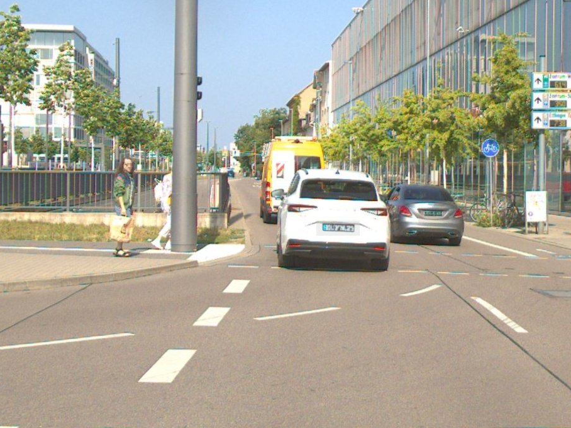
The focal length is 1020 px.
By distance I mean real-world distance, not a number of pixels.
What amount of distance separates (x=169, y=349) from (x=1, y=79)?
26.3m

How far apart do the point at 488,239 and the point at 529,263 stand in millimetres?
8499

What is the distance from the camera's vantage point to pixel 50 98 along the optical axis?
44.2 metres

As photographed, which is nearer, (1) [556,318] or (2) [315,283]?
(1) [556,318]

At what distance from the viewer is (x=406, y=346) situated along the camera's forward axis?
9682mm

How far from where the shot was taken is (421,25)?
70.4 m

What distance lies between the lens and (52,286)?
13605mm

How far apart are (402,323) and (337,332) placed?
3.15 ft

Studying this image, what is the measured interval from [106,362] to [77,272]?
6211mm

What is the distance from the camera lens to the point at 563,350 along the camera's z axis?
9511 mm

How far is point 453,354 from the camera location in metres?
9.24

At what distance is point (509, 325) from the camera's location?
1125 centimetres

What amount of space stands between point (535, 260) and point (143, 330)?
503 inches

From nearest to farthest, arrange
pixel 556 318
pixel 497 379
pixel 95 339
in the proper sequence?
pixel 497 379
pixel 95 339
pixel 556 318

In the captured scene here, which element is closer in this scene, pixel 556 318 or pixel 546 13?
pixel 556 318

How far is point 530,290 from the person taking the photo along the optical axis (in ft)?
48.8

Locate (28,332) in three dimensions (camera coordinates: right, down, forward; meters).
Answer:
(-2.52, 1.11, 10.28)

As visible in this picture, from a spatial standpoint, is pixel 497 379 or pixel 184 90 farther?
pixel 184 90

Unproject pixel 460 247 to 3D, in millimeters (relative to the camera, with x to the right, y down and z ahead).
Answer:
(4217, 790, 24298)

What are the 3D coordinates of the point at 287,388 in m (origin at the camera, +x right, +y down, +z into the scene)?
(0.02, 1.25, 7.72)

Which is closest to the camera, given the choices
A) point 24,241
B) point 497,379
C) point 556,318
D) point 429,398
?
point 429,398

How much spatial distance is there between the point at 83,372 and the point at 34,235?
52.3ft

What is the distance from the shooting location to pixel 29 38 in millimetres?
34577
